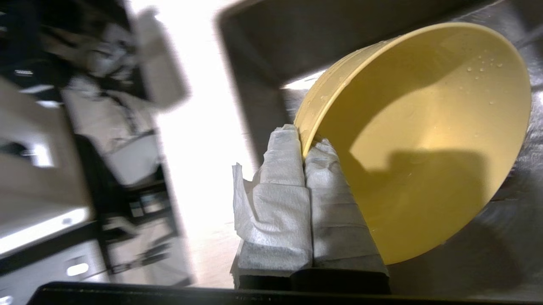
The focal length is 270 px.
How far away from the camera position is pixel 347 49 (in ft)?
1.435

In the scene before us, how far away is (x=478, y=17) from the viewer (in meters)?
0.413

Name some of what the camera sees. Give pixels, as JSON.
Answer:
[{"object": "pale-yellow bowl", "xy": [424, 140]}]
